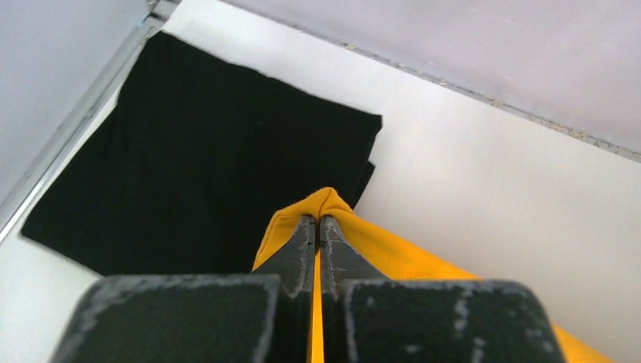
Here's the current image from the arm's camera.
Q: Where along the depth axis is the point at (616, 170), counting from the camera in centimeters?
A: 31.1 cm
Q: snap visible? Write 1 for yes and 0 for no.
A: 0
Q: Is the folded black t-shirt near (196, 174) at less than 15 cm from the camera? Write 1 for yes and 0 for no.
A: 0
